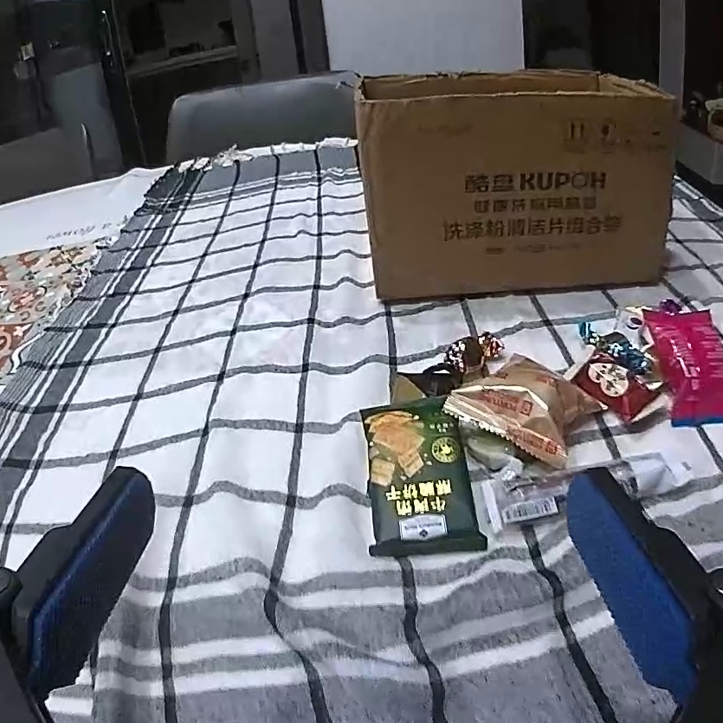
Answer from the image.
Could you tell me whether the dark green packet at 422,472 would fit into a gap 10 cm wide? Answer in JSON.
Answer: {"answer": true}
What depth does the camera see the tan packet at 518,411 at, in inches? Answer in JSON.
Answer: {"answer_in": 10.0}
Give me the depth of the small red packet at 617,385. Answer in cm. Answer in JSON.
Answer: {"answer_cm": 27.4}
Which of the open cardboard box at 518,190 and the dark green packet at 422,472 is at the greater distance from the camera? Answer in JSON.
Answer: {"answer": "open cardboard box"}
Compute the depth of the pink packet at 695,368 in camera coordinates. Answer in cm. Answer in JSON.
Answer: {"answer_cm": 26.3}
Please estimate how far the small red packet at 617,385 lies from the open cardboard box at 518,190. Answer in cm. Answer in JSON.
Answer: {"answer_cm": 14.8}
